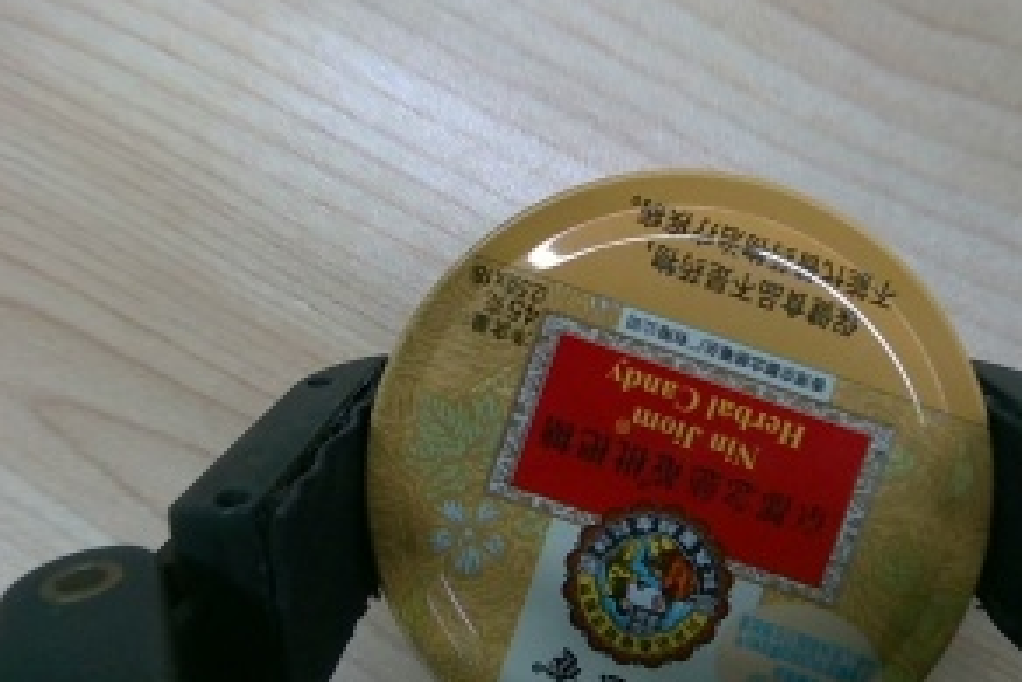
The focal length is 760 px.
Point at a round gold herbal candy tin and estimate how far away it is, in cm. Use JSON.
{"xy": [680, 484], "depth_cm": 7.7}
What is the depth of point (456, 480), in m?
0.078
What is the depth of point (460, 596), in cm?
7.9
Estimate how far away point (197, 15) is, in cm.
11.1
